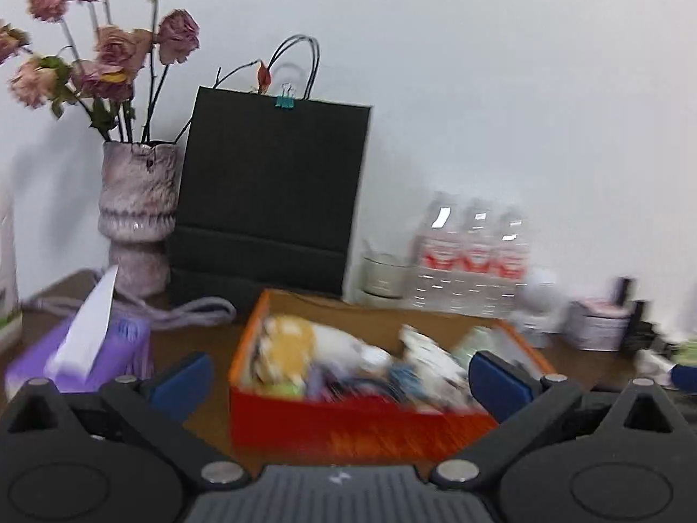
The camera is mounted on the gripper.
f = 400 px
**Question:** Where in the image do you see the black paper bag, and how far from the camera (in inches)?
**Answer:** (274, 197), 21.1 in

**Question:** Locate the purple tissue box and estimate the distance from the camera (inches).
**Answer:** (80, 353), 10.3 in

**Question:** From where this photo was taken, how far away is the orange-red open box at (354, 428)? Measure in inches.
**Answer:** 12.1

